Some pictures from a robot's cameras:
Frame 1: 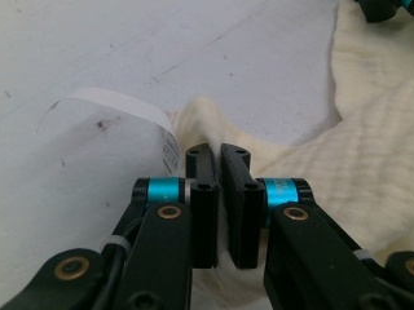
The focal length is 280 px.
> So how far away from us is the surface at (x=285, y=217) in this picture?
71 mm
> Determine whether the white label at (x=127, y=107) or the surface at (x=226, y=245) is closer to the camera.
the surface at (x=226, y=245)
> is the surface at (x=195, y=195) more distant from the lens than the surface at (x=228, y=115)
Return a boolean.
false
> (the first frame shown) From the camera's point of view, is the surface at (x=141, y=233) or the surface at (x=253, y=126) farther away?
the surface at (x=253, y=126)
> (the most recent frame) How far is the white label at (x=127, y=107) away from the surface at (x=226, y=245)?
98 mm
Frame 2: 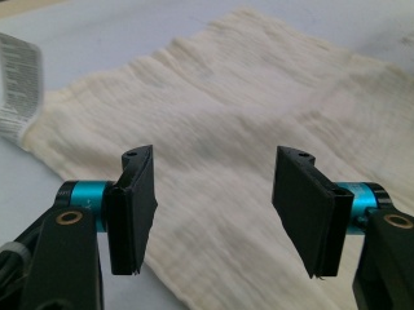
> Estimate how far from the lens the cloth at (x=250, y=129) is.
217 mm
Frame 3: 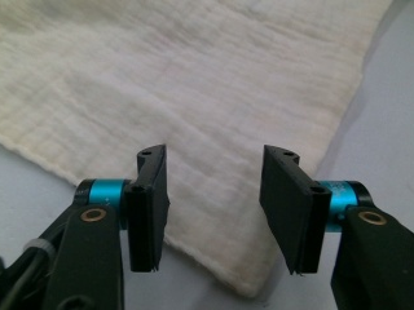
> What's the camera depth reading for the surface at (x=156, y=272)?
100 mm
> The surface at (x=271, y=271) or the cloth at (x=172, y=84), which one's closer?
the surface at (x=271, y=271)
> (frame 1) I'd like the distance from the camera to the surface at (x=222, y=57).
176 mm
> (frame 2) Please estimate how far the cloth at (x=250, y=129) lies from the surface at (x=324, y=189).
144 mm
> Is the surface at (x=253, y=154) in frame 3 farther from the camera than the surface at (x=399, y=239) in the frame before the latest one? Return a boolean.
true
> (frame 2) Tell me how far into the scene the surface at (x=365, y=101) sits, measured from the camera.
258 mm
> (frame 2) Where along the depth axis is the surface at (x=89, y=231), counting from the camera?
61 mm
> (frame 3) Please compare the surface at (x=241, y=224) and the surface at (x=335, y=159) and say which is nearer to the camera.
the surface at (x=241, y=224)
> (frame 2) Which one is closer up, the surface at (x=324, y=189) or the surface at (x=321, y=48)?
the surface at (x=324, y=189)
